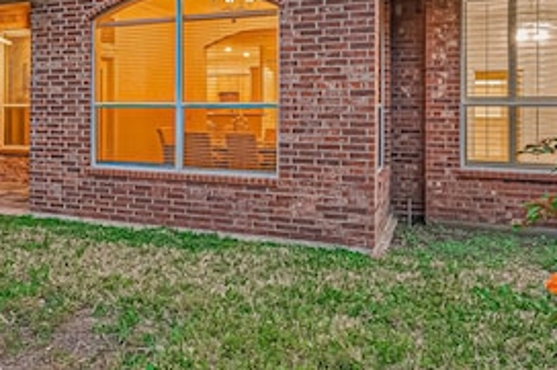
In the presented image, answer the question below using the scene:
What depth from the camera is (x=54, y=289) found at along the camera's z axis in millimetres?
5028

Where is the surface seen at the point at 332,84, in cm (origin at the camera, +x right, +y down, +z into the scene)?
(58, -113, 641)

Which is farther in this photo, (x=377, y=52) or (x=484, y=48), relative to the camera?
(x=484, y=48)

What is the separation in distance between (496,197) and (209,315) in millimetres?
4706

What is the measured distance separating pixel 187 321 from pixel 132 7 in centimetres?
456

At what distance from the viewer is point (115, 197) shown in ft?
24.7

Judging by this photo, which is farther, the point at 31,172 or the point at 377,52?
the point at 31,172

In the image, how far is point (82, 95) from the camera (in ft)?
24.3

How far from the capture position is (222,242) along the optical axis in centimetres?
663

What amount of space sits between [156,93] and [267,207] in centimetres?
378

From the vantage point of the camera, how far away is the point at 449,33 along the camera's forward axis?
25.0 feet

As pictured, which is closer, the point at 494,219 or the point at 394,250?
the point at 394,250

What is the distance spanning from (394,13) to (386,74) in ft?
3.08

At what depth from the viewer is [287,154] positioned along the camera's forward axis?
6.72 meters

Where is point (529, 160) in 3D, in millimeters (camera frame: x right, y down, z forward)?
(3483, -408, 8611)

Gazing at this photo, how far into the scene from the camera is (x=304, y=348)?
3997 millimetres

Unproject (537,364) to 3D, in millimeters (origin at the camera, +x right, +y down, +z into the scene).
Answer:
(1558, 1062, 3959)

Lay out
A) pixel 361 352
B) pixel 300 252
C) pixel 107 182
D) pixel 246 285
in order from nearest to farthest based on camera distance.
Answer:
pixel 361 352
pixel 246 285
pixel 300 252
pixel 107 182

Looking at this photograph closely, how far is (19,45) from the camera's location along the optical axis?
10.9m

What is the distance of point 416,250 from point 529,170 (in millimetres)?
2254

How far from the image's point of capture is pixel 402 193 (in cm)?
829

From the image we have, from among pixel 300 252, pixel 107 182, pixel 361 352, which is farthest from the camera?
pixel 107 182

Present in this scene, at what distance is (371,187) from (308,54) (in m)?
1.62
